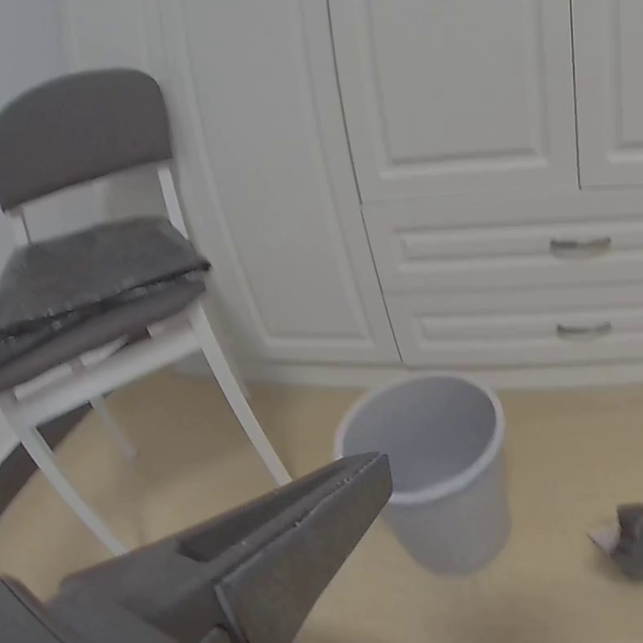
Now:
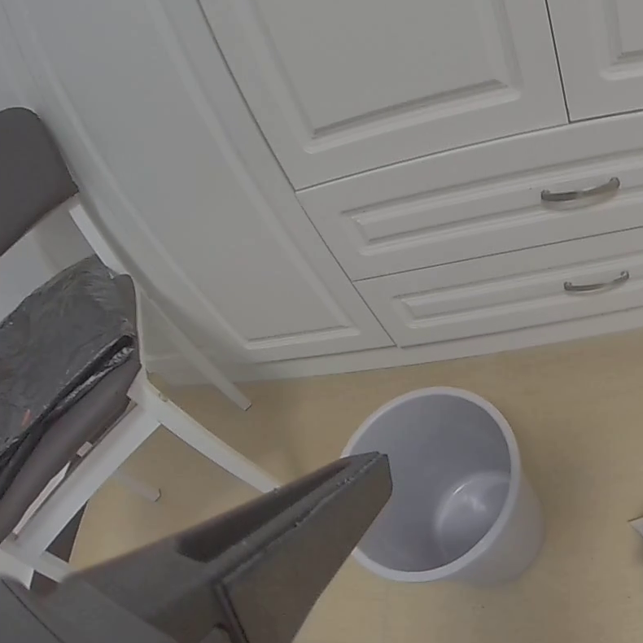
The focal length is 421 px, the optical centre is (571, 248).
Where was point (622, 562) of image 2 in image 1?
[575, 568]
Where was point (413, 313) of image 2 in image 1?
[424, 333]
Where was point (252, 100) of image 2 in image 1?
[351, 127]
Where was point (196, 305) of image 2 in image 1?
[234, 290]
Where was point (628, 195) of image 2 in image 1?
[616, 253]
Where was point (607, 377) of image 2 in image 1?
[582, 417]
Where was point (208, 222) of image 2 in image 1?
[277, 216]
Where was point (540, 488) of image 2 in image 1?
[508, 498]
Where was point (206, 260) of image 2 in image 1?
[261, 249]
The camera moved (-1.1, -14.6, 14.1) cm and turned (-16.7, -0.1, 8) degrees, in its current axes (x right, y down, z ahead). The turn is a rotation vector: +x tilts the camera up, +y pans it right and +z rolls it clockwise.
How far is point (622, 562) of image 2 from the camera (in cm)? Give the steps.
Match in image 1: (575, 568)
Lens distortion: too large to triangulate
Depth by eye ≈ 50.6 cm
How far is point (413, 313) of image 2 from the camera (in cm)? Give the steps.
Match in image 1: (424, 333)
Lens distortion: too large to triangulate
Depth by eye ≈ 71.1 cm
